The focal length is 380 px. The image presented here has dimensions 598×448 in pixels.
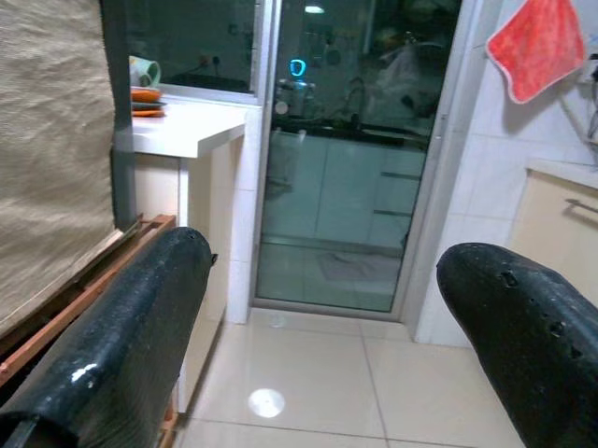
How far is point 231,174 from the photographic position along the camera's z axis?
3.577 ft

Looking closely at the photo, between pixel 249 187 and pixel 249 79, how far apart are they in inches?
12.47

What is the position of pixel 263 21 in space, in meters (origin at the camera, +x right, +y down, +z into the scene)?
(-0.095, -0.564, 1.052)

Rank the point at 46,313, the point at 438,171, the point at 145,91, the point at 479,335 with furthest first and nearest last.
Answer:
1. the point at 438,171
2. the point at 145,91
3. the point at 46,313
4. the point at 479,335

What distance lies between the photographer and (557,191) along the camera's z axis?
0.976 metres

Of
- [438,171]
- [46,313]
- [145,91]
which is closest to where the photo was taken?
[46,313]

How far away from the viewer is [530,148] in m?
1.041

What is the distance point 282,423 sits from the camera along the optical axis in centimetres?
99.0

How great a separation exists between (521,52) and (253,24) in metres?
0.709

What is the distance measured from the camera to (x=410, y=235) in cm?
129.1

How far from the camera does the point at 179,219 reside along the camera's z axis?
2.501 feet

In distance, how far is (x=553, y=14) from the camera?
36.53 inches

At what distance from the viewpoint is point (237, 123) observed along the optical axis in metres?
1.054

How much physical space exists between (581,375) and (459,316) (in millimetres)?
35

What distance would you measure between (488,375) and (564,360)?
27 millimetres

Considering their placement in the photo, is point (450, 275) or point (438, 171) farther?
point (438, 171)

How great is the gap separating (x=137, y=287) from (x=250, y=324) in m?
1.317

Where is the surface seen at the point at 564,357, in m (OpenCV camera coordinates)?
(0.044, 0.022, 0.064)

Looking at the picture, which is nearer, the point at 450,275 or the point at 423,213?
the point at 450,275

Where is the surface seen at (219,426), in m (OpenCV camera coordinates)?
(-0.198, 0.509, 0.967)

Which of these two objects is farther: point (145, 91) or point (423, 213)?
point (423, 213)

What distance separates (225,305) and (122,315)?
1241 mm

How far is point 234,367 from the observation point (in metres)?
1.141
